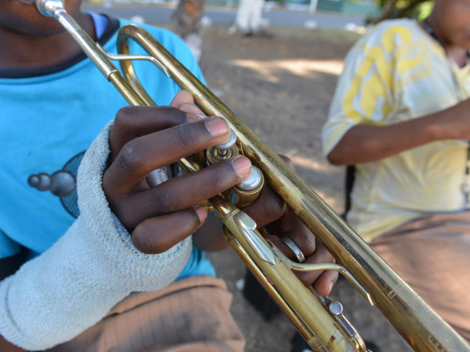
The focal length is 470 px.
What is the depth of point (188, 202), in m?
0.309
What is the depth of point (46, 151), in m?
0.464
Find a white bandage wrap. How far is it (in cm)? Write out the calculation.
Position in the image: (79, 269)
Endpoints: (13, 343), (120, 223)
Size in the image = sqrt((120 - 13)^2 + (343 - 223)^2) = 161 px
Actual size ≈ 13.0 cm
Distance from the camera = focal length * actual size / size in the image = 470 * 13.0 / 161 = 38.0 cm
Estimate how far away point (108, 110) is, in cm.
48.4
